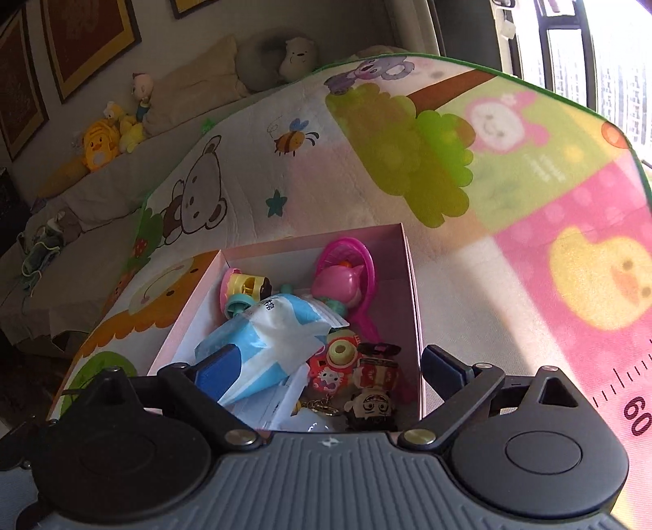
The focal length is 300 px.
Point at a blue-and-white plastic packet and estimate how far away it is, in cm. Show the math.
Pixel: (284, 330)
Endpoints: (247, 309), (291, 374)
Span in the image = sqrt((291 - 247)**2 + (374 - 309)**2) = 78 px
Real span ~ 5.8 cm
Depth = focal length * real span / span in the image = 300 * 5.8 / 78 = 22.3 cm
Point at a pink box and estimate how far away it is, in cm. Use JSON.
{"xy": [288, 260], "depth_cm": 31.3}
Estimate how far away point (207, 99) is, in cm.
95.4
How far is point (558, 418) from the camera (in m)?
0.051
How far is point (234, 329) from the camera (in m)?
0.210
